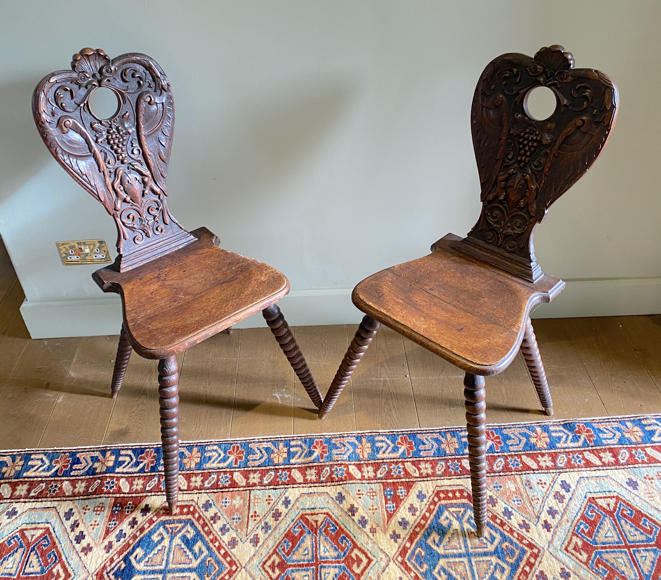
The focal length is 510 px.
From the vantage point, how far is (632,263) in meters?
1.83

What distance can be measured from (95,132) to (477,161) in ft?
3.19

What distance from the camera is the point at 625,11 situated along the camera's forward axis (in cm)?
135

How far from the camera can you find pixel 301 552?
1.25m

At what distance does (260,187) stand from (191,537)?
1.01 metres

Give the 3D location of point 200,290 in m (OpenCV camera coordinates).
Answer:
(-0.33, 0.00, 1.29)

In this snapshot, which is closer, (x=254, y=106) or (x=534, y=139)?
(x=534, y=139)

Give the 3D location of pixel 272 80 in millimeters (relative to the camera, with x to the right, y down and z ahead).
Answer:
(-161, -585, 1431)

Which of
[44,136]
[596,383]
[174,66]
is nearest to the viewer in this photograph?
[44,136]

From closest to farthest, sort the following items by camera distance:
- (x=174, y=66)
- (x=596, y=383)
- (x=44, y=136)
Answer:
(x=44, y=136)
(x=174, y=66)
(x=596, y=383)

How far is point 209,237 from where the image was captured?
148 cm

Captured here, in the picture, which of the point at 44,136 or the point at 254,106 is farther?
the point at 254,106

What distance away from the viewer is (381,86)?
1.45m

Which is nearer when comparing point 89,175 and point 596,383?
point 89,175

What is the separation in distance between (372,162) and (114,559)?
4.20 ft

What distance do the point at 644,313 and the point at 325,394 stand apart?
1250 mm

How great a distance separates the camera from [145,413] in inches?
63.1

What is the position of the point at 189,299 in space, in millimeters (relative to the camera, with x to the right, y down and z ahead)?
(-347, 22, 1262)

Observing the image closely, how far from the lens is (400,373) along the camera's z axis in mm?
1722

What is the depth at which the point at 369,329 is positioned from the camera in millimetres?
1313

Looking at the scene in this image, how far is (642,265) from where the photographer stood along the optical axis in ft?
6.02

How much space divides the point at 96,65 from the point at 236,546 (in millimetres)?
1217

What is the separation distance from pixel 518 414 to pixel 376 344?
0.53 meters
